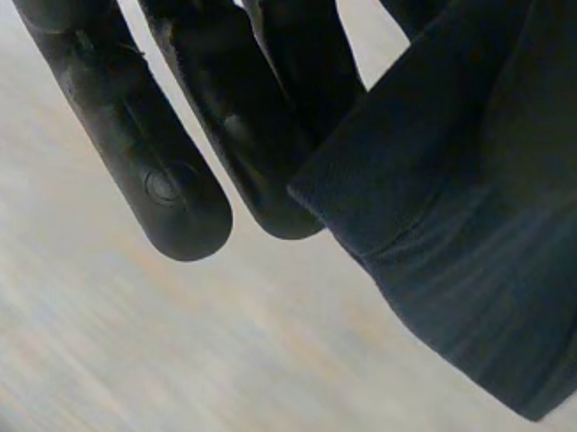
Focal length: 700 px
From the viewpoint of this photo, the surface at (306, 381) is 62cm away.
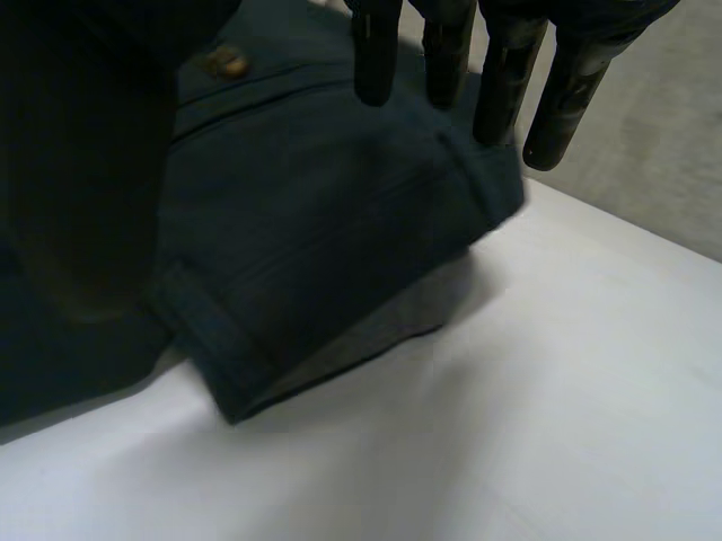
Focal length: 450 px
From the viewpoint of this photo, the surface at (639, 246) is 52cm away.
